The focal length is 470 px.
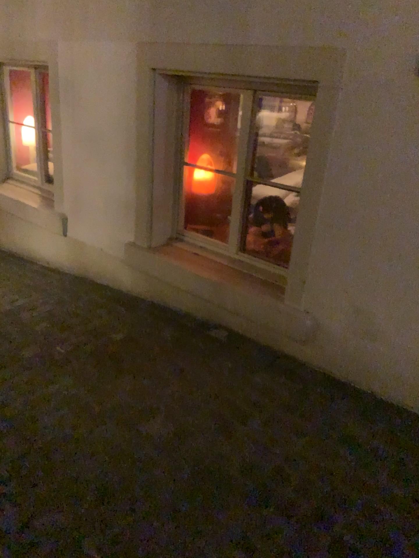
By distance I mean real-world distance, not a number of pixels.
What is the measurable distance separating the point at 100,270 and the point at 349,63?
215 centimetres

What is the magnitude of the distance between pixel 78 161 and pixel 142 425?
6.56ft

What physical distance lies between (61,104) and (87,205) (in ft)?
2.26

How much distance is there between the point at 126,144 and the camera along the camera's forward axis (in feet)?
9.37

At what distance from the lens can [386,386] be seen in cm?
208

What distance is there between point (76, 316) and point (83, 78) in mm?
1500

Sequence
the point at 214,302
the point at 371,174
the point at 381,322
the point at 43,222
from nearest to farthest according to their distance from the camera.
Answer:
1. the point at 371,174
2. the point at 381,322
3. the point at 214,302
4. the point at 43,222

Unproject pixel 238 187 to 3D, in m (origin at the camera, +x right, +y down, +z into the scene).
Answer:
(0.17, -0.49, 2.67)

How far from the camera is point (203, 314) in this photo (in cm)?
274

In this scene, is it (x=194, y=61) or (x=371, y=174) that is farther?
(x=194, y=61)

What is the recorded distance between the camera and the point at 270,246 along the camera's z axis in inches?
107

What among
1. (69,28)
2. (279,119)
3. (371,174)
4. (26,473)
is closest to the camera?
(26,473)

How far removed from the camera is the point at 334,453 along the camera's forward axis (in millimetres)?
1786

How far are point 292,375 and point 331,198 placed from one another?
863 millimetres

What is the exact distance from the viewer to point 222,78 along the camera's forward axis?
2.34m

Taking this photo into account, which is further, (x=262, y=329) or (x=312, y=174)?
(x=262, y=329)

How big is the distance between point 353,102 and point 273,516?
1577mm

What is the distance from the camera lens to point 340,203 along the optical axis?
2.04 m

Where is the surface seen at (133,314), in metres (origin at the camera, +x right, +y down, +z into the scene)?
(-0.46, 0.25, 2.86)

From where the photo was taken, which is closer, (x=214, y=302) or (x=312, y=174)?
(x=312, y=174)

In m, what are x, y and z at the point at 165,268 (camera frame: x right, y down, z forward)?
(-0.26, -0.03, 2.82)

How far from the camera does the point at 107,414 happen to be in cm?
197

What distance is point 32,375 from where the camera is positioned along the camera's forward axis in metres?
2.24
